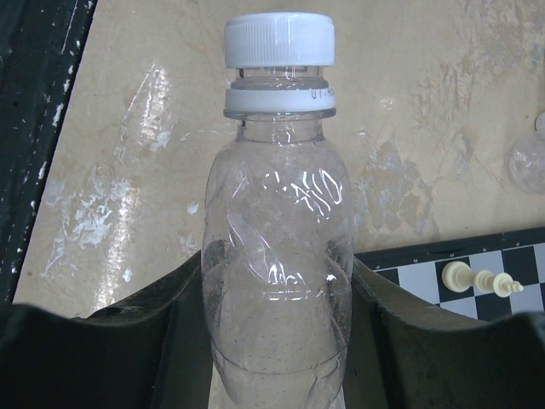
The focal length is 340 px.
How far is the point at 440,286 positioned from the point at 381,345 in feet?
0.818

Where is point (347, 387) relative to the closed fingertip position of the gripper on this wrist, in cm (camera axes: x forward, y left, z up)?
(-4.6, -2.3, -3.7)

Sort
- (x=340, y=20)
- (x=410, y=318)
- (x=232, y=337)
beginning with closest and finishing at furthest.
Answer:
(x=410, y=318)
(x=232, y=337)
(x=340, y=20)

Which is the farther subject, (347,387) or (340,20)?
(340,20)

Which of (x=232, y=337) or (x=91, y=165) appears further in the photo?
(x=91, y=165)

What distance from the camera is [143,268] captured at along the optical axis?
0.255 metres

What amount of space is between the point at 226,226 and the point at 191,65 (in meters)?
0.229

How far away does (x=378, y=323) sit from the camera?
71mm

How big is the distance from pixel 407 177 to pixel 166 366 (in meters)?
0.284

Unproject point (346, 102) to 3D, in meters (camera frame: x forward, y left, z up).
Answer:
(0.300, -0.060, 0.096)

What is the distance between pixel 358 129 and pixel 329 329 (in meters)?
0.241

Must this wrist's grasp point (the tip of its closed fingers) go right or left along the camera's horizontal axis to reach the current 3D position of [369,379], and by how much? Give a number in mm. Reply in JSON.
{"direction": "right", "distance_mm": 22}

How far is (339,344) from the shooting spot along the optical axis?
0.095 metres

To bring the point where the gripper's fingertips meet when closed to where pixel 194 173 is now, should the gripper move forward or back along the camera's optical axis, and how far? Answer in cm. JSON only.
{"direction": "forward", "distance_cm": 11.8}

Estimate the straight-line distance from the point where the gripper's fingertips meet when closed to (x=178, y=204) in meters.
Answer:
0.140

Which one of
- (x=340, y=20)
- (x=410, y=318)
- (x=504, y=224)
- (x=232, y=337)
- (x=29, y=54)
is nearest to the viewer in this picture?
(x=410, y=318)

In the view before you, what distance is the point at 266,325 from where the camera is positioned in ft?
0.285

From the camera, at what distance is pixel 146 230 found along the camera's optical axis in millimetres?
257

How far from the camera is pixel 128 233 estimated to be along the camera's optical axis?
254 millimetres

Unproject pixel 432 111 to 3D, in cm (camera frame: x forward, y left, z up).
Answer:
(31.9, -14.6, 9.4)

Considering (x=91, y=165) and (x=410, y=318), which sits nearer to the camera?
(x=410, y=318)

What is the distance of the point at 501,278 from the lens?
0.780 ft

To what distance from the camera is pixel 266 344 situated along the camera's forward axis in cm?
8.8

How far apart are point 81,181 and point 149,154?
53 mm

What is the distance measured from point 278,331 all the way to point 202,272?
0.032 m

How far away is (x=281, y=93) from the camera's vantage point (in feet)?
0.268

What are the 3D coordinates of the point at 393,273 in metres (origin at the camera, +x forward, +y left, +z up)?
(0.276, -0.095, -0.053)
